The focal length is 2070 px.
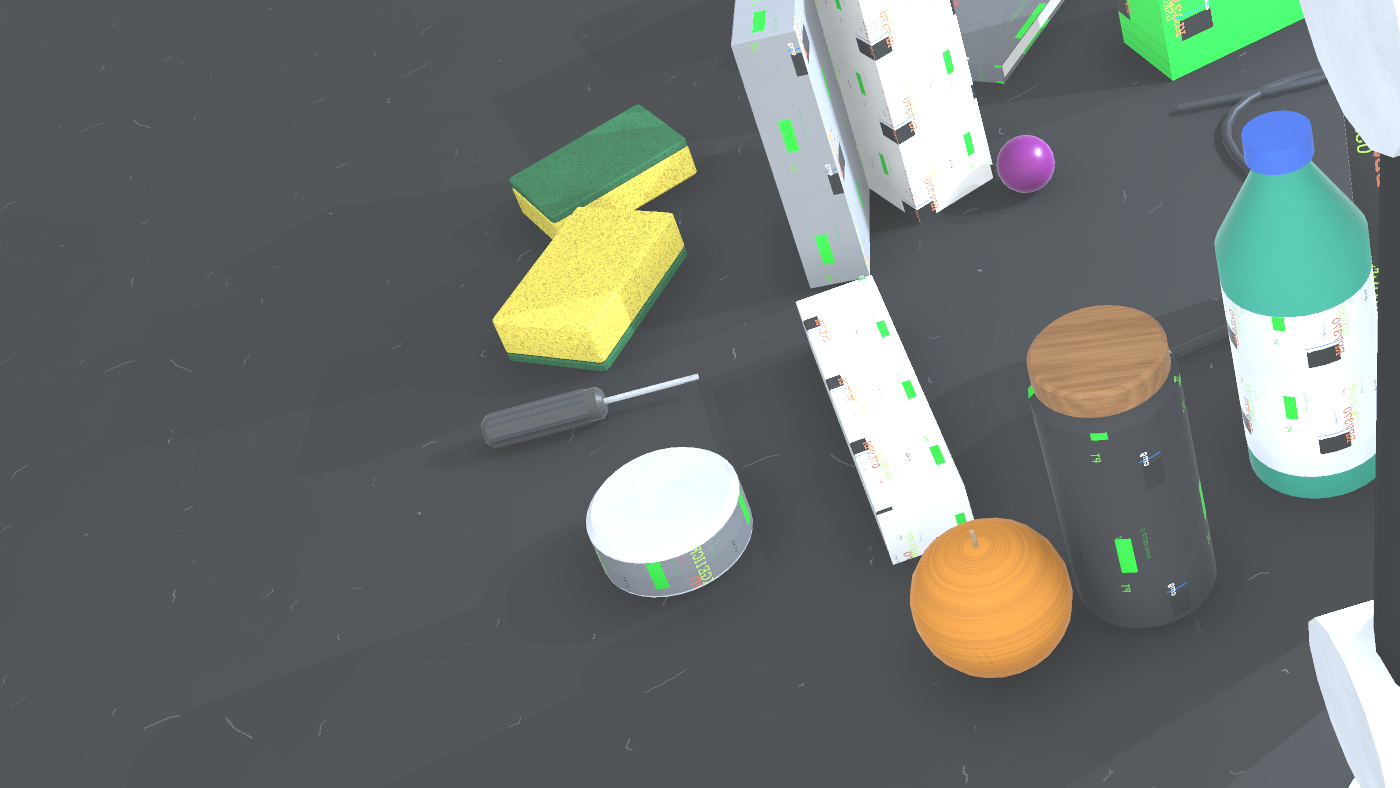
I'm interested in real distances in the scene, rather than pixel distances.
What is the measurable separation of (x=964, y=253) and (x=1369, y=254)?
0.33 m

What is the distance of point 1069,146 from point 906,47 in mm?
145

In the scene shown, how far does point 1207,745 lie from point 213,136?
0.99m

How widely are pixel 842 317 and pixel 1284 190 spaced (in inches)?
12.06

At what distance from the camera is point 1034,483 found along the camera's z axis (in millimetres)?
1075

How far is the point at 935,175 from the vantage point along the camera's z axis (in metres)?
1.26

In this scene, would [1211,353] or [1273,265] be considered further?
[1211,353]

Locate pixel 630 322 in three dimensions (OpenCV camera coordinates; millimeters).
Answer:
(-42, -44, 1265)

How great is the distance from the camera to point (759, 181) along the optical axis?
135.4 cm

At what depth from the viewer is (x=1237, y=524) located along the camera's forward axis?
101.4cm

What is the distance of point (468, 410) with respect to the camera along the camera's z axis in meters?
1.26

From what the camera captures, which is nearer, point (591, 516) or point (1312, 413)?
point (1312, 413)

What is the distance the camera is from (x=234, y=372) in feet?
4.48

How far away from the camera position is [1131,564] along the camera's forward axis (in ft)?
3.11

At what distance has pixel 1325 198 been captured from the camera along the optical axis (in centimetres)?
92.1

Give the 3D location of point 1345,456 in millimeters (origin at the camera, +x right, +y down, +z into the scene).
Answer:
(309, 30, 993)

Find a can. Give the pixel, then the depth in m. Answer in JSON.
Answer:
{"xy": [669, 521], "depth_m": 1.081}

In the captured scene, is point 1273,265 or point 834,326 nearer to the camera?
point 1273,265

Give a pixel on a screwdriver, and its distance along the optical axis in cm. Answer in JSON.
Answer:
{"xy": [556, 413], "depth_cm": 120.6}
